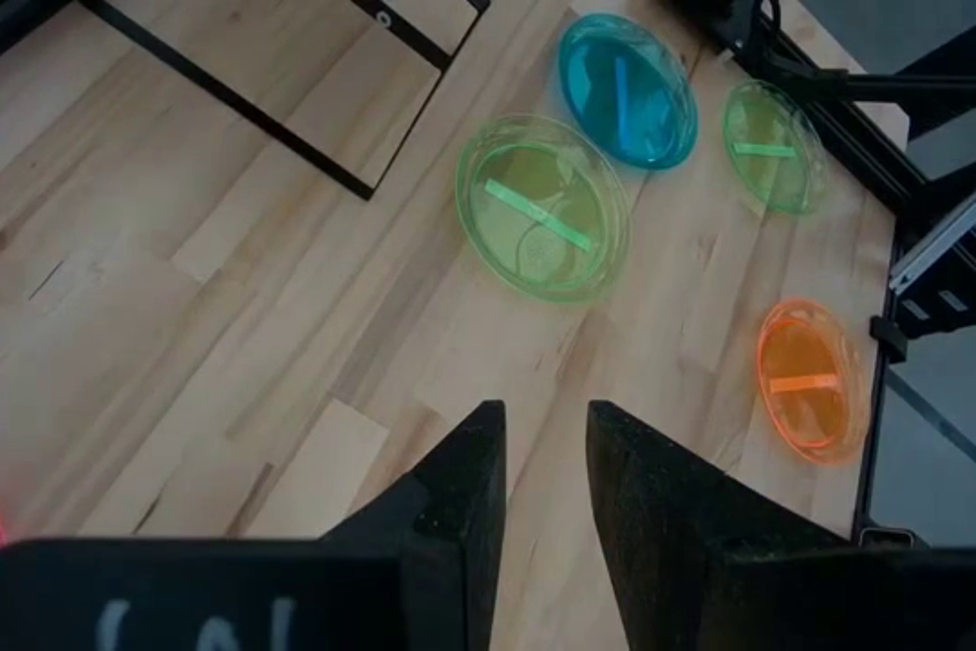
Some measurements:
Input: Going 22cm along the direction the fingers point: short of the green plate at pixel (537,183) still?
Output: yes
